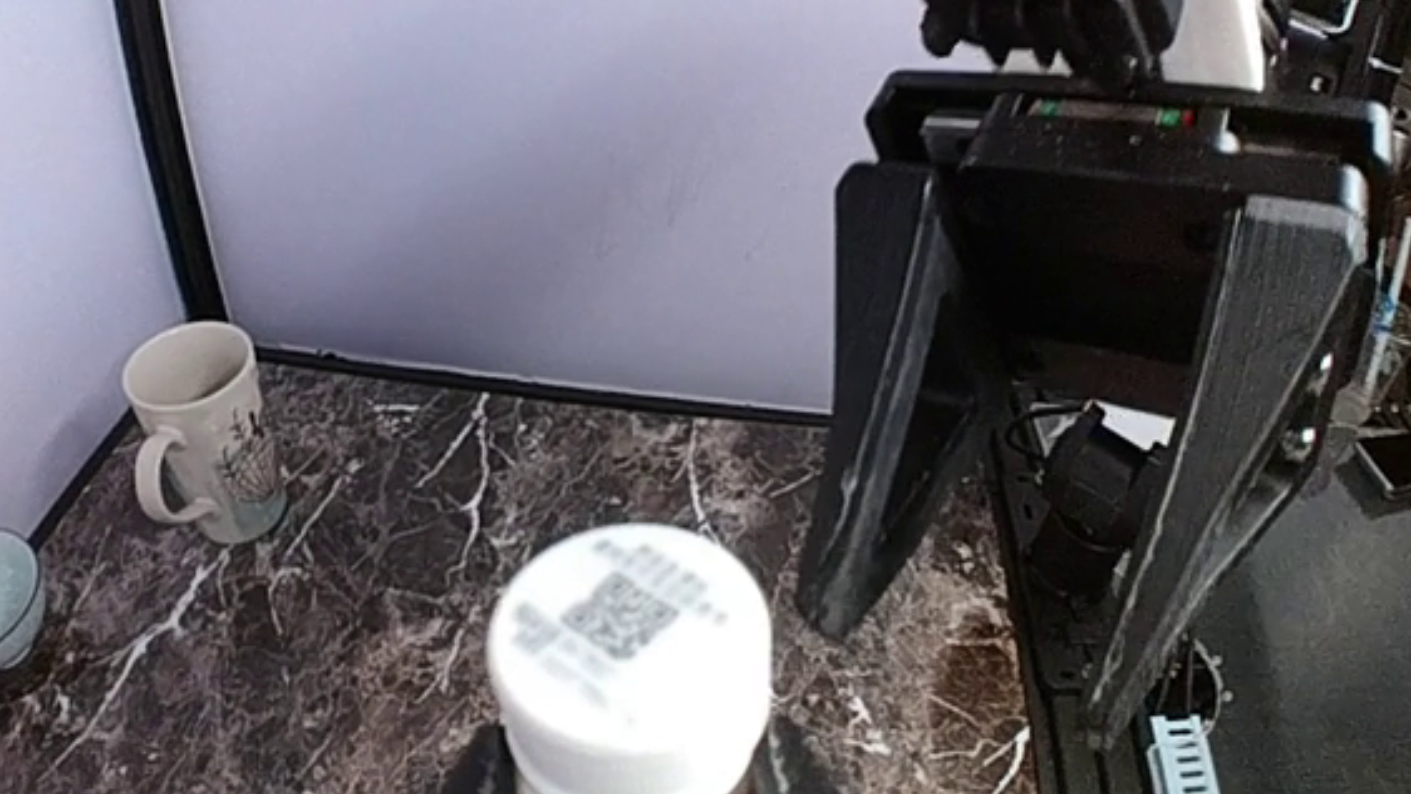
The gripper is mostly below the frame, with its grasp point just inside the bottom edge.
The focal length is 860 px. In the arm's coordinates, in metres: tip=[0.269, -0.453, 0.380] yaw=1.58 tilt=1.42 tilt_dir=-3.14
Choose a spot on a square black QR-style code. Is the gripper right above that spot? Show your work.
Square black QR-style code: at (618, 616)
Where the gripper would land: (637, 758)
Error right in the picture ~ -0.002 m
Error up in the picture ~ -0.001 m
Picture right, in the arm's axes = (cos(yaw), sin(yaw)) = (cos(1.58), sin(1.58)) = (-0.009, 1.000)
Picture up, in the arm's axes = (-sin(yaw), cos(yaw)) = (-1.000, -0.009)
Move = error right * picture right + error up * picture up = -0.002 * (-0.009, 1.000) + (-0.001) * (-1.000, -0.009) = (0.001, -0.002) m
Goal = tip + move = (0.269, -0.453) + (0.001, -0.002) = (0.270, -0.455) m
Length of the move = sqrt(0.001**2 + (-0.002)**2) = 0.002 m
Lined up (within 0.02 m)? 0.002 < 0.02, so yes
